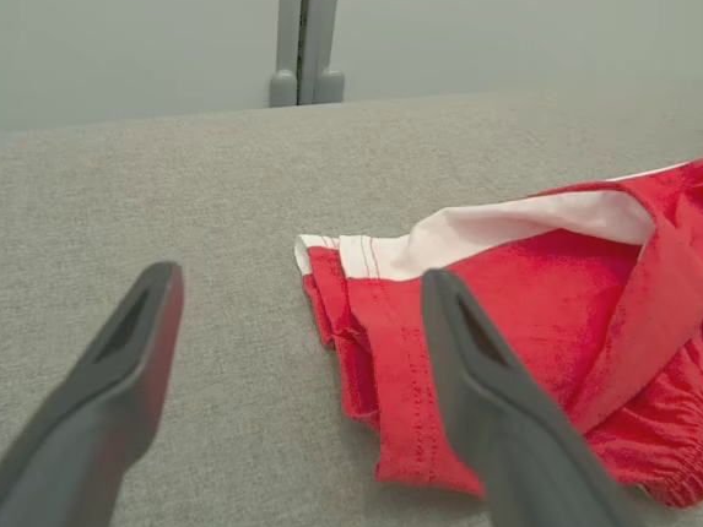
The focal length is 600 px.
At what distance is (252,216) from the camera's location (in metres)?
0.337

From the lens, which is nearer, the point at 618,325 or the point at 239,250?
the point at 618,325

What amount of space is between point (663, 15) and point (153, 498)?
3.646 ft

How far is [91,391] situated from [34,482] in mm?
14

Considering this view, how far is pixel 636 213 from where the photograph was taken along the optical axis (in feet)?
0.852

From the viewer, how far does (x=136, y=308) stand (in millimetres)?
90

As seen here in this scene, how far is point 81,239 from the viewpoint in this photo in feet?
0.989

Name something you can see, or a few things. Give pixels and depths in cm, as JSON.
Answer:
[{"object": "garment", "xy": [552, 314], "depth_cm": 24.9}]

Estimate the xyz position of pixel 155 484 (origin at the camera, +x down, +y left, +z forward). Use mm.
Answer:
(81, 71, 212)

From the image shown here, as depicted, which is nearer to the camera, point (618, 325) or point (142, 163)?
point (618, 325)

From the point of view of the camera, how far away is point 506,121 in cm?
48.5

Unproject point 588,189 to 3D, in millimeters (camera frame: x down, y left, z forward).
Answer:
(-32, -101, 269)

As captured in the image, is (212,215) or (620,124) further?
(620,124)

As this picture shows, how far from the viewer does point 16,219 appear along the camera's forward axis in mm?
308

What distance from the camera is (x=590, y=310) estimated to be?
24.9cm

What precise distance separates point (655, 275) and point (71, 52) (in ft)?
2.307

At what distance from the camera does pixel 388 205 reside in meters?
0.362

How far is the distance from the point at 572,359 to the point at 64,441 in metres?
0.203
